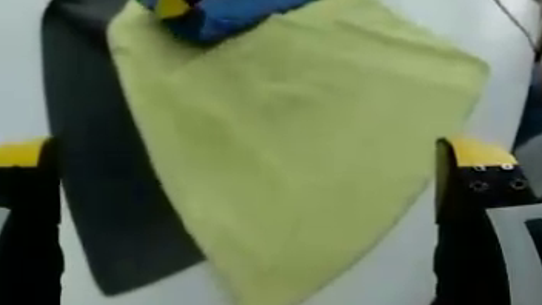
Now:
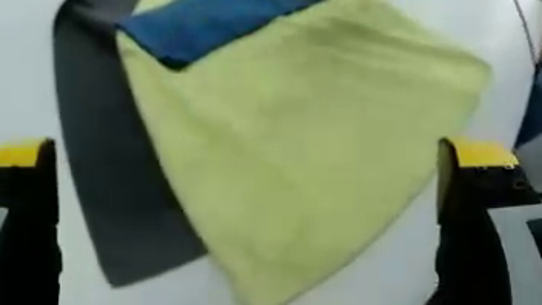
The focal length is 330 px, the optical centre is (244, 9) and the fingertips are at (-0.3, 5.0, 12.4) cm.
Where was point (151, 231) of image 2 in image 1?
[145, 236]
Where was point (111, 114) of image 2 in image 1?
[102, 114]
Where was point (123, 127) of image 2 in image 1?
[114, 127]
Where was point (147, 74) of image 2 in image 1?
[138, 73]
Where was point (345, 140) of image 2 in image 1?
[342, 142]
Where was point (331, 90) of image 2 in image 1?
[327, 89]
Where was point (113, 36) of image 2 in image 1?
[103, 33]
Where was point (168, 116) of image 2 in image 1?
[161, 116]
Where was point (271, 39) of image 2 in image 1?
[265, 37]
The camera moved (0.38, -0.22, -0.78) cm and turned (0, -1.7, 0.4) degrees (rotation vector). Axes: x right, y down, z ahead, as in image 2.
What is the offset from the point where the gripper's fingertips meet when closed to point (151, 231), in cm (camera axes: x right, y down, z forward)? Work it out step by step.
In image 1: (145, 236)
Lens distortion: too large to triangulate
Depth ≈ 17.6 cm
Right of the camera ≈ -6.2 cm
Down from the camera ≈ 14.6 cm
Offset = (right, down, depth) - fingertips = (-6.2, 14.6, 17.6) - (-0.3, 5.0, 12.4) = (-5.9, 9.6, 5.2) cm
Between the fingers? no
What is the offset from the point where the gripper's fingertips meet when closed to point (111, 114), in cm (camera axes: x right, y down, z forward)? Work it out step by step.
In image 1: (102, 114)
Lens distortion: too large to triangulate
Depth ≈ 25.4 cm
Right of the camera ≈ -11.3 cm
Down from the camera ≈ 8.9 cm
Offset = (right, down, depth) - fingertips = (-11.3, 8.9, 25.4) - (-0.3, 5.0, 12.4) = (-11.0, 3.9, 13.0) cm
Between the fingers? no
